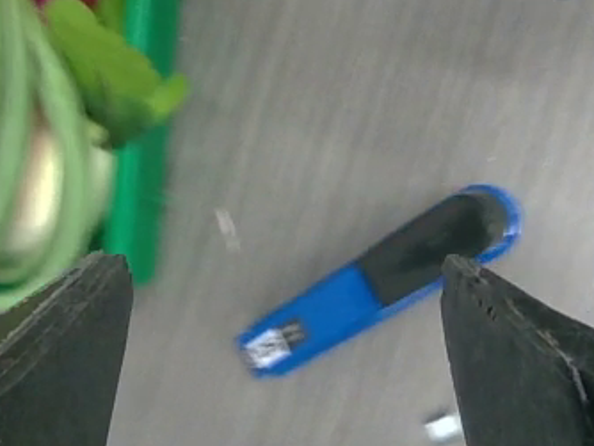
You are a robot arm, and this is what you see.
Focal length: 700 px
Q: What depth would a depth sensor at the camera report for the stapler at x=381, y=281? Give it in cm.
A: approximately 30.4 cm
Q: camera to the point at x=434, y=157 distance pls
Give it in cm.
A: approximately 35.5 cm
Q: How far away from the viewer does the point at x=488, y=411 sit? Give it in cm.
A: approximately 11.7 cm
Q: Going by depth from the camera, is the point at x=322, y=150 the nearer one relative to the point at x=27, y=393?
A: nope
